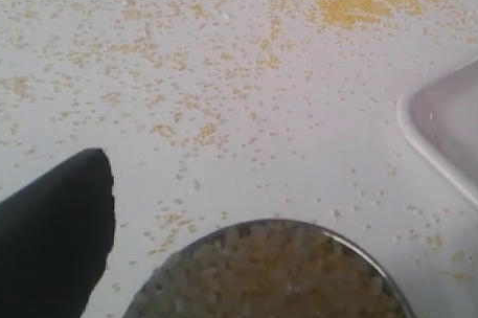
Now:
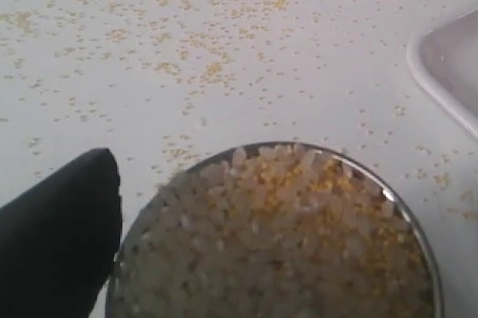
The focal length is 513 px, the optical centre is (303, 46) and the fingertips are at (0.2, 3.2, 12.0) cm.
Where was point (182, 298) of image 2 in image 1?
out of view
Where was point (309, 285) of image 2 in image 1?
out of view
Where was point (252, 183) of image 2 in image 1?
[244, 263]
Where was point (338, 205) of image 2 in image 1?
[328, 284]
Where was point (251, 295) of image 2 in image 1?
out of view
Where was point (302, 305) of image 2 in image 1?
out of view
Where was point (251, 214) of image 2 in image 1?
[243, 296]
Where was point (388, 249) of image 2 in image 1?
out of view
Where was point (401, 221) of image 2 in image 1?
[389, 298]
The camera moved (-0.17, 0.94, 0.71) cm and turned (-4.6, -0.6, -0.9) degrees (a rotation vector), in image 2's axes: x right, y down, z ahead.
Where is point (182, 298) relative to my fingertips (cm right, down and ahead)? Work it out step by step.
Match in image 1: out of view, so can't triangulate
Depth by eye ≈ 10.2 cm
Right of the camera = (x - centre x) · depth / focal length = (182 - 303) · 10.2 / 513 = -2.4 cm
Down from the camera = (y - centre y) · depth / focal length = (298 - 46) · 10.2 / 513 = 5.0 cm
From the fingertips = (right, down, depth) - fingertips = (-2.4, 5.0, 10.2) - (0.2, 3.2, 12.0) = (-2.6, 1.8, -1.8) cm
If I closed now, would that point be between the fingertips? maybe
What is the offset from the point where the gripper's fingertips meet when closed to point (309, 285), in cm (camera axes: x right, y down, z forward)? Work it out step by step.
Match in image 1: out of view, so can't triangulate
Depth by eye ≈ 10.3 cm
Right of the camera = (x - centre x) · depth / focal length = (309 - 303) · 10.3 / 513 = 0.1 cm
Down from the camera = (y - centre y) · depth / focal length = (285 - 46) · 10.3 / 513 = 4.8 cm
From the fingertips = (right, down, depth) - fingertips = (0.1, 4.8, 10.3) - (0.2, 3.2, 12.0) = (-0.1, 1.6, -1.7) cm
If I closed now, would that point be between the fingertips? yes
